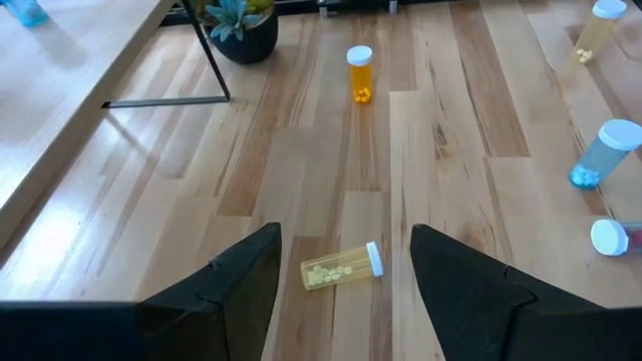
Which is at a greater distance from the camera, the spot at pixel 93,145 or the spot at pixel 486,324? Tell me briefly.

the spot at pixel 93,145

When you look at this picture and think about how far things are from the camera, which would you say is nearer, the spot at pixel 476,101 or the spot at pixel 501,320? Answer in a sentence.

The spot at pixel 501,320 is the nearer one.

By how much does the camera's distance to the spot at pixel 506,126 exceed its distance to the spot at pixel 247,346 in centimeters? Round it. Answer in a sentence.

The spot at pixel 506,126 is 27 cm farther back.

